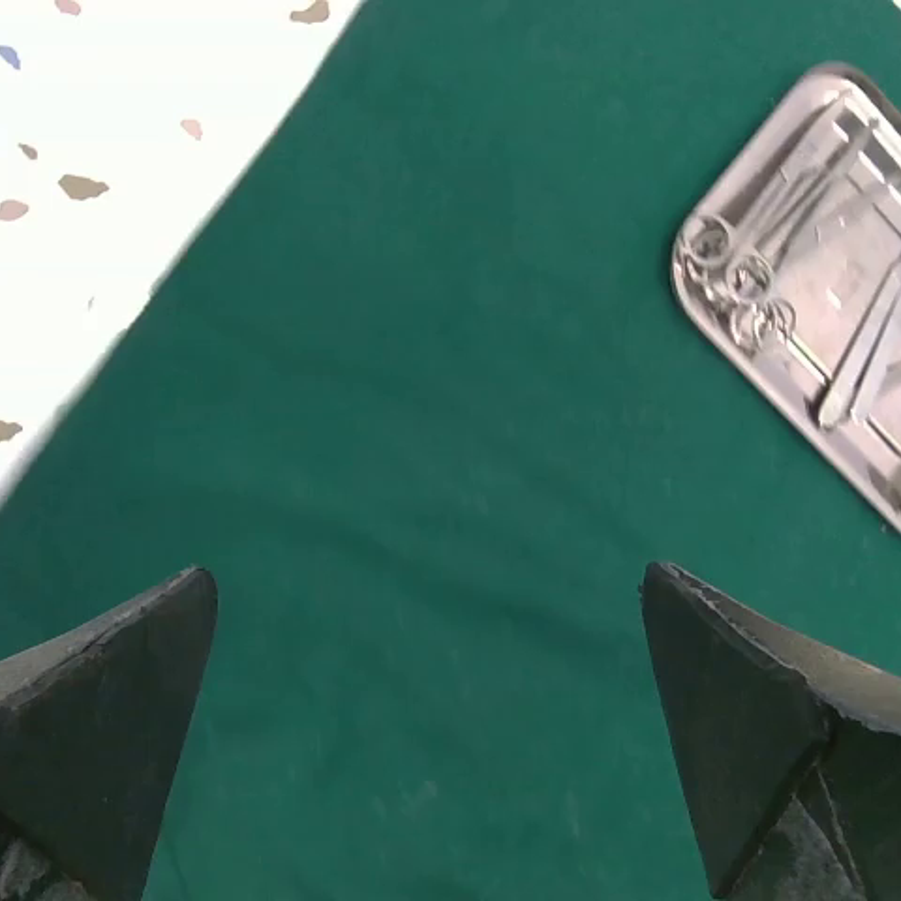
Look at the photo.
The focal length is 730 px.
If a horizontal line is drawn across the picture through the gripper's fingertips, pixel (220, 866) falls below it.
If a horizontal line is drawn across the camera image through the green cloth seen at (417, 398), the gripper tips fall below it.
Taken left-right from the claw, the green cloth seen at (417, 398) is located 15 millimetres to the left.
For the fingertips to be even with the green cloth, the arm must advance 163 millimetres.
